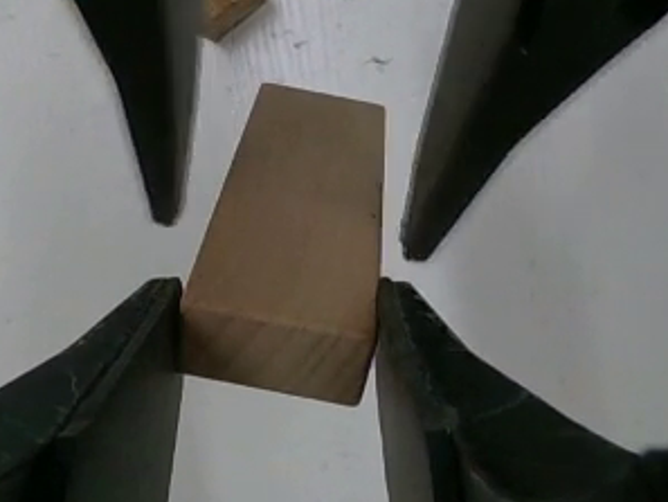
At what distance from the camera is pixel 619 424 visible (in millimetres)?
367

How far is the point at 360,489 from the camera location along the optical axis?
0.383m

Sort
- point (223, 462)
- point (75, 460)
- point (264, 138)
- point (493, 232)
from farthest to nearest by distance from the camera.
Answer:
point (223, 462), point (493, 232), point (264, 138), point (75, 460)

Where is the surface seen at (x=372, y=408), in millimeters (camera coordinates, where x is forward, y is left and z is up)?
(379, -16, -66)

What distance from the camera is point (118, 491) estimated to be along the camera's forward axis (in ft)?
0.325

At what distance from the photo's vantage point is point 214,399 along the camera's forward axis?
38.6cm

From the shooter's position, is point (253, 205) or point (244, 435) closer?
point (253, 205)

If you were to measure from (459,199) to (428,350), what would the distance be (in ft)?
0.153

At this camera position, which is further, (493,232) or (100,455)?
(493,232)

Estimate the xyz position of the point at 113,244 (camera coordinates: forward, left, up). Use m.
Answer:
(0.383, 0.097, 0.003)

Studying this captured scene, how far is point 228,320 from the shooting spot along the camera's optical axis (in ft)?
0.436

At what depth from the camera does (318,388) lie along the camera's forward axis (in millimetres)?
139

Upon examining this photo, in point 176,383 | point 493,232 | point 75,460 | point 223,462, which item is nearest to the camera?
point 75,460

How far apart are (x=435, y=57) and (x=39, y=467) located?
30.6cm

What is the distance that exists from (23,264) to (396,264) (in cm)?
16.6

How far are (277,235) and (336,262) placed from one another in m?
0.012

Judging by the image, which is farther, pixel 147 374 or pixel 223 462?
pixel 223 462

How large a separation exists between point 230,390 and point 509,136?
272 millimetres

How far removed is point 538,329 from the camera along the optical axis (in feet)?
1.201

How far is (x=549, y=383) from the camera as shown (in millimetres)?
368

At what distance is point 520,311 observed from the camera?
366mm

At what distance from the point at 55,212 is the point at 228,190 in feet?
0.806

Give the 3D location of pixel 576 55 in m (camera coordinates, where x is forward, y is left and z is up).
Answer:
(0.116, -0.032, 0.026)
